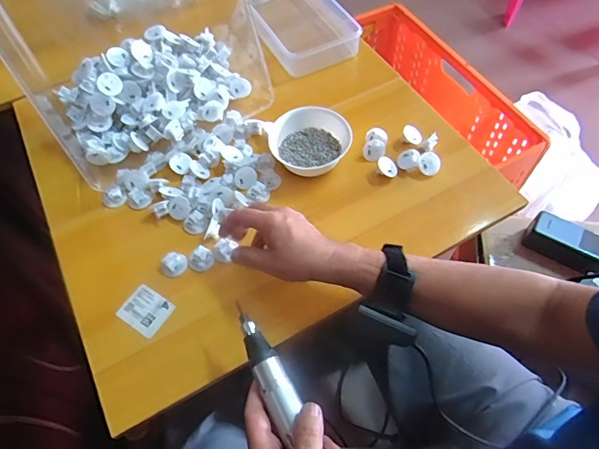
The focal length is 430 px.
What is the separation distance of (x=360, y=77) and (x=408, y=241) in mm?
342

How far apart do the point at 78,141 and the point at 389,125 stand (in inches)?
18.09

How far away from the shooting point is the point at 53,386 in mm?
679

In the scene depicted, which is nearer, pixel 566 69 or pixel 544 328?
pixel 544 328

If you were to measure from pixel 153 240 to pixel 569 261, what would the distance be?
65.2 cm

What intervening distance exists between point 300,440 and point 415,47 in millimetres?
1038

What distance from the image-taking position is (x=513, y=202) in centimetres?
58.3

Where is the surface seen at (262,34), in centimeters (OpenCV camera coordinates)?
(-6.4, -33.0, 75.0)

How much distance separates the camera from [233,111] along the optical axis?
2.244 ft

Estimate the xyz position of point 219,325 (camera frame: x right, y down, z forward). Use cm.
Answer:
(-9.7, 12.4, 52.9)

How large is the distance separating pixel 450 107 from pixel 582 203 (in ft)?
1.273

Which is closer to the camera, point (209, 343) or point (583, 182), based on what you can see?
point (209, 343)

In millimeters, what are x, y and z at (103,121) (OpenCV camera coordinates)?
(-284, -149, 629)

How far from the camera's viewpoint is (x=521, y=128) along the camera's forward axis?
92.1cm

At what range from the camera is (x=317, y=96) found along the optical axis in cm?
77.6

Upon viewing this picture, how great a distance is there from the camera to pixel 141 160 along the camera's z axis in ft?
2.091

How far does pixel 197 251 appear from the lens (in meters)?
0.560

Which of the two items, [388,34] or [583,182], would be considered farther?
[388,34]

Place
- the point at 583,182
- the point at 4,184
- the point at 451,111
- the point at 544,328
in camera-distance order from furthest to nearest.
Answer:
the point at 451,111 → the point at 583,182 → the point at 4,184 → the point at 544,328

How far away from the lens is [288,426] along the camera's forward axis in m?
0.400

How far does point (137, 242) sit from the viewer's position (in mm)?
589

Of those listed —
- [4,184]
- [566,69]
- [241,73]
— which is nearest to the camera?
[241,73]

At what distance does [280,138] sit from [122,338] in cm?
34.5
